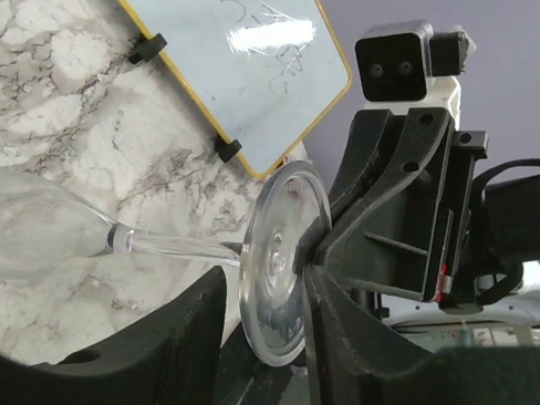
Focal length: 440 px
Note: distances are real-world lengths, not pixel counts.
- pixel <315, 235> → pixel <131, 222> length: 0.288 m.
- viewer distance to pixel <26, 296>: 0.320 m.
- straight-line distance pixel <52, 336> to pixel <189, 292>: 0.272 m.
- less depth (pixel <188, 12> vs pixel <315, 235>): Pixel <315, 235>.
- measured depth of pixel <52, 336>: 0.330 m.
- pixel <131, 222> camera depth: 0.416 m.
